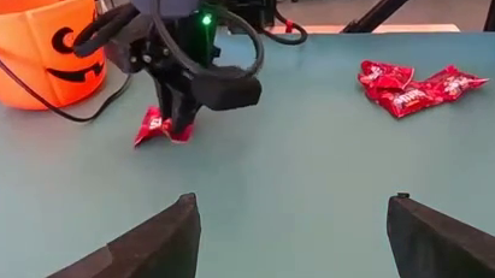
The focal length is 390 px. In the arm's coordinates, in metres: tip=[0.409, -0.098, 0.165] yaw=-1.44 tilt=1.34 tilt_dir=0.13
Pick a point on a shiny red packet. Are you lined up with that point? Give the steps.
Shiny red packet: at (383, 75)
Spot straight below the gripper: below the picture
Gap right in the picture ≈ 0.148 m
Gap up in the picture ≈ 0.394 m
Picture right, in the arm's axes = (cos(yaw), sin(yaw)) = (cos(-1.44), sin(-1.44)) = (0.130, -0.991)
Picture up, in the arm's axes = (-sin(yaw), cos(yaw)) = (0.991, 0.130)
Move = gap right · picture right + gap up · picture up = 0.148 · (0.130, -0.991) + 0.394 · (0.991, 0.130) = (0.410, -0.095) m
New position = tip + move = (0.409, -0.098) + (0.410, -0.095) = (0.819, -0.193) m
Length of the move = √(0.410² + (-0.095)²) = 0.421 m
Lined up (within 0.02 m)? 0.421 ≥ 0.02, so no
